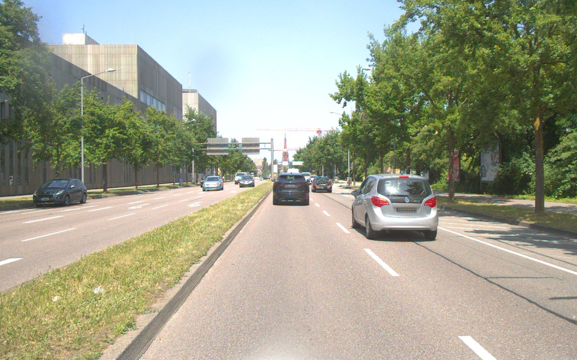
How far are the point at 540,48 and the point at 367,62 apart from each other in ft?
42.9

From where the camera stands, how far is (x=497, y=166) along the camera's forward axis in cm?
3779

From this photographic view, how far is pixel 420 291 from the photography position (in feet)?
22.6

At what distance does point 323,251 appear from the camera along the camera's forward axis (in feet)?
34.5

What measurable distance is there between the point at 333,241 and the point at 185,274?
5.62 m

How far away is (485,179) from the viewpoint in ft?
131

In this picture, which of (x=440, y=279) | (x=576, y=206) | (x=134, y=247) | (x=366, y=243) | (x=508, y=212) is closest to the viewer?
(x=440, y=279)

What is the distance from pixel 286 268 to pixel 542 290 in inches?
152

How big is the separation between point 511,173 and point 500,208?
11094 millimetres

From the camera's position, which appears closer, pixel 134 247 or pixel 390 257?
pixel 134 247

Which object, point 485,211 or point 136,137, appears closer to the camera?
point 485,211

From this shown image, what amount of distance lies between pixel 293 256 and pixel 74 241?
565cm

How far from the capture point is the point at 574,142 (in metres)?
26.2

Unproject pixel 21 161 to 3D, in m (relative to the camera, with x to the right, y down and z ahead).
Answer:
(-23.91, -1.59, 46.01)

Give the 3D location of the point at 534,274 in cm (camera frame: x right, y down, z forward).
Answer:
(397, 144, 813)

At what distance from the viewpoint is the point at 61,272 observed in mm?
6897

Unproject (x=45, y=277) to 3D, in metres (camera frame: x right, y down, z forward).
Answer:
(-3.54, 1.35, 7.48)

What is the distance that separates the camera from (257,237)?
1271 centimetres

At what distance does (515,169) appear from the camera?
32.1m

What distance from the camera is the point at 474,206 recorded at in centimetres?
2342

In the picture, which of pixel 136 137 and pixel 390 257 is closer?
pixel 390 257

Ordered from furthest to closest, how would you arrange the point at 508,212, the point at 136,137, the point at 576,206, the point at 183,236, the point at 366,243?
the point at 136,137, the point at 576,206, the point at 508,212, the point at 366,243, the point at 183,236

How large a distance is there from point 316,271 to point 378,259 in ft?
5.45
